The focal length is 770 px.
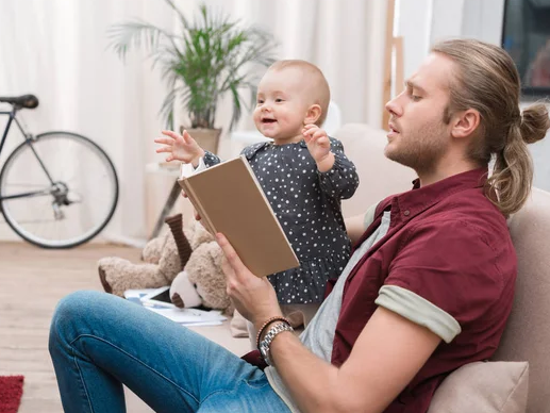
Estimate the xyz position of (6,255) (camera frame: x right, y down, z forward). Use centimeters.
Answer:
(-139, 26, 401)

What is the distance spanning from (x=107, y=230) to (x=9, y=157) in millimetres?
662

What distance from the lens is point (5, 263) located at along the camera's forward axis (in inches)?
152

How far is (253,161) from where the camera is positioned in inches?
71.5

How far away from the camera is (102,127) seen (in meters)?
4.23

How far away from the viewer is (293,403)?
3.81ft

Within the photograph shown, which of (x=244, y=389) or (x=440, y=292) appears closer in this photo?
(x=440, y=292)

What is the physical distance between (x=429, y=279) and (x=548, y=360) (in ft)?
0.65

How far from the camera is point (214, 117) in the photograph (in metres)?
3.75

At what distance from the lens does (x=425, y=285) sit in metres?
1.00

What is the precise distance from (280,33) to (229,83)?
1.55 feet

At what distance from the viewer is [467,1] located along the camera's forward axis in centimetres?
425

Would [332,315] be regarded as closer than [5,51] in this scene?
Yes

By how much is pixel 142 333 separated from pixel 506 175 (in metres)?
0.65

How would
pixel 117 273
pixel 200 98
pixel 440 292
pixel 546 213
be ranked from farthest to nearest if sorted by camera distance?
pixel 200 98 > pixel 117 273 > pixel 546 213 > pixel 440 292

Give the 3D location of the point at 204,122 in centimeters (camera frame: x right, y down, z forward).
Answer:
(-34, -40, 373)

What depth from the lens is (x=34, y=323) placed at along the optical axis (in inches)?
117

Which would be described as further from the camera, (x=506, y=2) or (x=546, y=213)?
(x=506, y=2)

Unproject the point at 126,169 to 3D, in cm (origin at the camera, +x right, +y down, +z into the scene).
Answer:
(-82, -20, 424)

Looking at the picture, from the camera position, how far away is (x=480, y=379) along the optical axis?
1.01 m

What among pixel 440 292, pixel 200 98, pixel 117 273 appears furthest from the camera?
pixel 200 98

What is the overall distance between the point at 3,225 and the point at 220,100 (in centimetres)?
141

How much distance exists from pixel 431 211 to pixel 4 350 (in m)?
1.99
